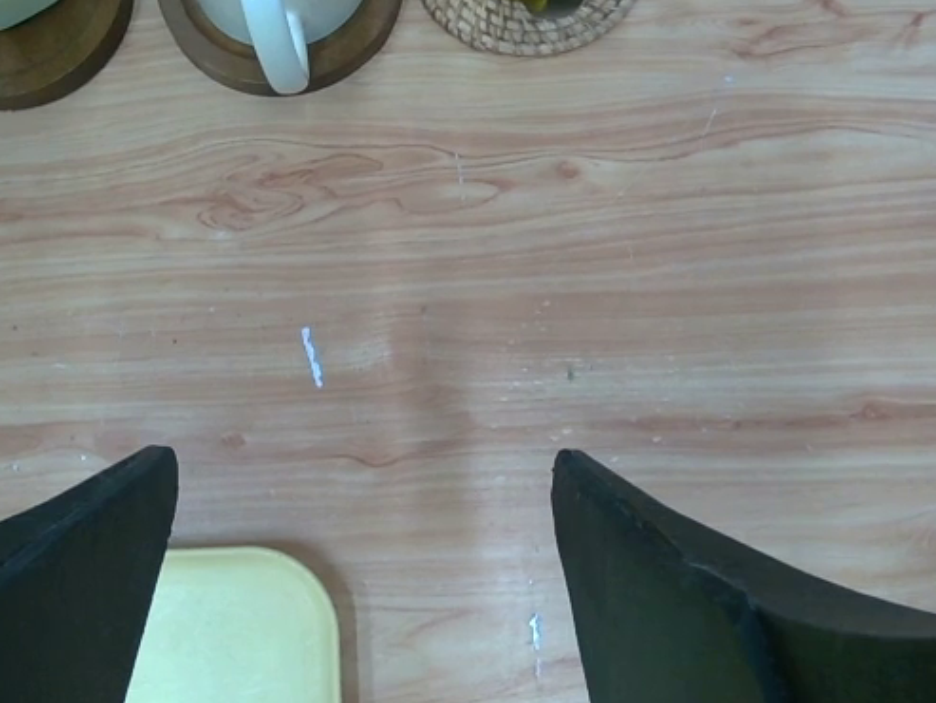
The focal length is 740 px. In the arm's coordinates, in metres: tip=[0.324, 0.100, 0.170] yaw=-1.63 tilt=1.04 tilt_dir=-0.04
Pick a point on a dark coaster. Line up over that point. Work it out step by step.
Dark coaster: pixel (21, 67)
Where the gripper would land: (388, 484)
Gap right in the picture ≈ -0.162 m
Gap up in the picture ≈ 0.180 m
Picture right, in the arm's axes = (cos(yaw), sin(yaw)) = (cos(-1.63), sin(-1.63)) = (-0.059, -0.998)
Picture up, in the arm's axes = (-sin(yaw), cos(yaw)) = (0.998, -0.059)
Move = gap right × picture right + gap up × picture up = -0.162 × (-0.059, -0.998) + 0.180 × (0.998, -0.059) = (0.189, 0.151) m
Target = tip + move = (0.324, 0.100) + (0.189, 0.151) = (0.513, 0.251) m
Length of the move = √(0.189² + 0.151²) = 0.242 m
Lined up to begin with (within 0.02 m)? 0.242 ≥ 0.02, so no
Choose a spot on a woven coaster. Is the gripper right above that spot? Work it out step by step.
Woven coaster: pixel (488, 23)
Where the gripper would land: (388, 484)
Gap right in the picture ≈ 0.043 m
Gap up in the picture ≈ 0.201 m
Picture right, in the arm's axes = (cos(yaw), sin(yaw)) = (cos(-1.63), sin(-1.63)) = (-0.059, -0.998)
Picture up, in the arm's axes = (-sin(yaw), cos(yaw)) = (0.998, -0.059)
Move = gap right × picture right + gap up × picture up = 0.043 × (-0.059, -0.998) + 0.201 × (0.998, -0.059) = (0.198, -0.055) m
Target = tip + move = (0.324, 0.100) + (0.198, -0.055) = (0.522, 0.045) m
Length of the move = √(0.198² + (-0.055)²) = 0.205 m
Lined up (within 0.02 m)? 0.205 ≥ 0.02, so no
